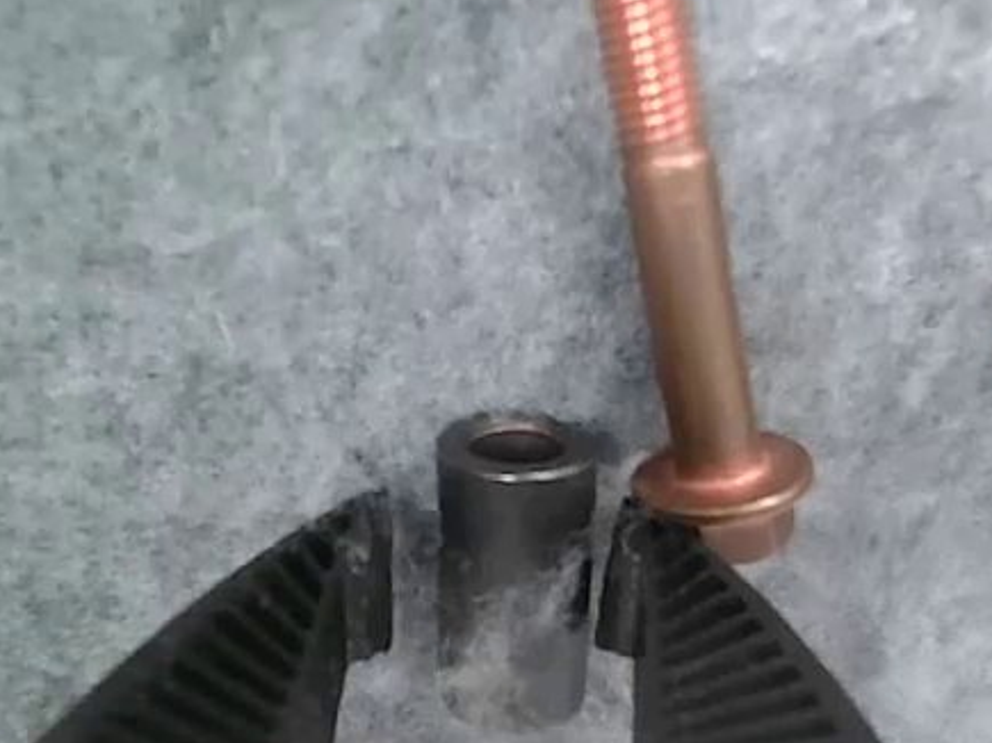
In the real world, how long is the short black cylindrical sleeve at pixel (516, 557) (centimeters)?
About 3.7 cm.
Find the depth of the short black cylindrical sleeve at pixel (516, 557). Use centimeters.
About 11.2 cm.
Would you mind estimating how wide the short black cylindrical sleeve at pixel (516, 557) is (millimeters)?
About 17 mm.
